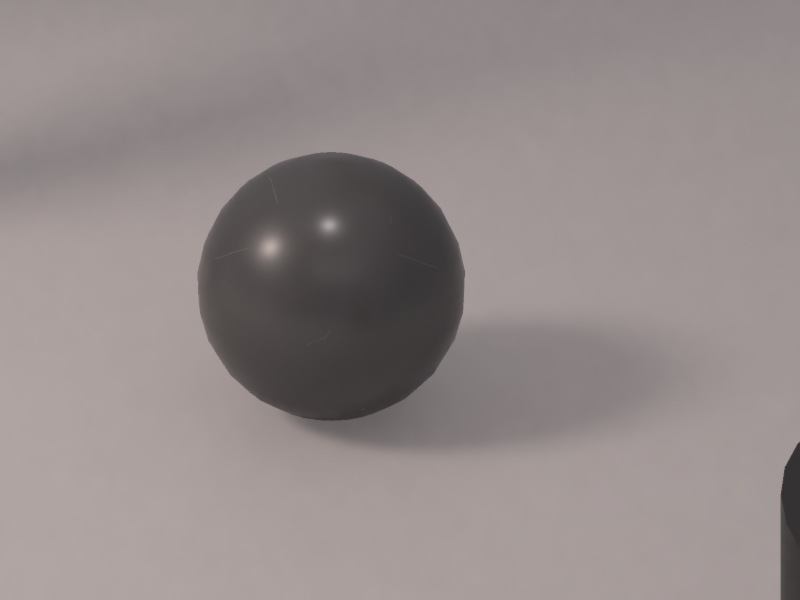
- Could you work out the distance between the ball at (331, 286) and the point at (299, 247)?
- 0.012 m
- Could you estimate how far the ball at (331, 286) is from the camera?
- 0.393 m
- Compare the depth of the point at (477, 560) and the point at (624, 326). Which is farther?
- The point at (624, 326)
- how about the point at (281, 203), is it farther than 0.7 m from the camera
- No
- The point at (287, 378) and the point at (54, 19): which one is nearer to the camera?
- The point at (287, 378)
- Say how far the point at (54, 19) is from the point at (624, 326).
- 0.382 m
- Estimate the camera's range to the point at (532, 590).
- 0.366 m
